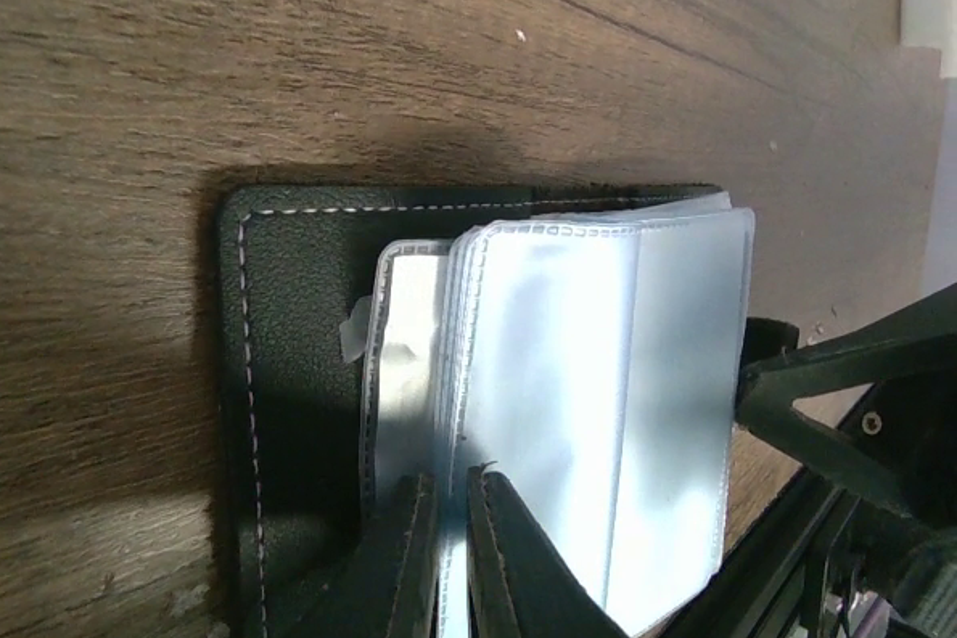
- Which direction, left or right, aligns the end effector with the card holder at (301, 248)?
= left
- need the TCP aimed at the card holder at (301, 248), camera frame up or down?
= up
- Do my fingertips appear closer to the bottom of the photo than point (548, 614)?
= no
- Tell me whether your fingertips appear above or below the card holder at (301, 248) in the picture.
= below
